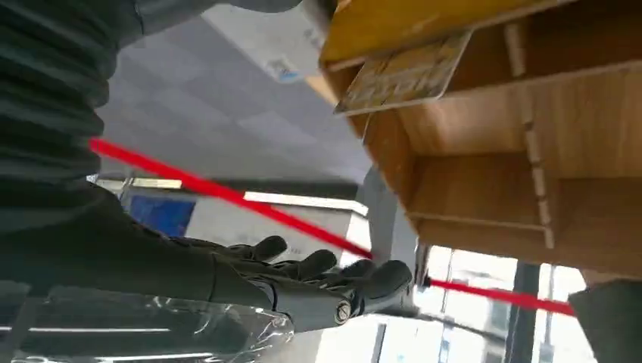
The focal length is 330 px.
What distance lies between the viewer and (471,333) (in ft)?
10.709

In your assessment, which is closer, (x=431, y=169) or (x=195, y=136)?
(x=431, y=169)

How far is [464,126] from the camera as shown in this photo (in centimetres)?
22.8

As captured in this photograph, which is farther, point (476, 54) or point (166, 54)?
point (166, 54)

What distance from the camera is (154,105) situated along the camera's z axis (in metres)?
2.730

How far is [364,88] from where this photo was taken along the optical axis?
0.150 metres

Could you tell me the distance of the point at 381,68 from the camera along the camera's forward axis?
0.155 metres

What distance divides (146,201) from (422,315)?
5.177 meters

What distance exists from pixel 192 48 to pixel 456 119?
1.894 metres

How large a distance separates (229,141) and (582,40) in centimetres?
318.9

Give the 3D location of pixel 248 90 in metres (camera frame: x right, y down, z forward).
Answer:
(-0.466, -0.598, 2.092)

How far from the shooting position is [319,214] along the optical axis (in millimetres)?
3693

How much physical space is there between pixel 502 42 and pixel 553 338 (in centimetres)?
395.9

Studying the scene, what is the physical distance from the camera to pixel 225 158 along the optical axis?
3.754 m

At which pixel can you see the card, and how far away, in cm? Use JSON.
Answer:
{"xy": [404, 75], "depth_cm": 13.9}

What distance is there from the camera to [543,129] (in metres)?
0.168

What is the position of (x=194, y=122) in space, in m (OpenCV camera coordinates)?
(-1.132, -0.541, 2.903)

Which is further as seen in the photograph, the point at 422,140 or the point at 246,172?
the point at 246,172
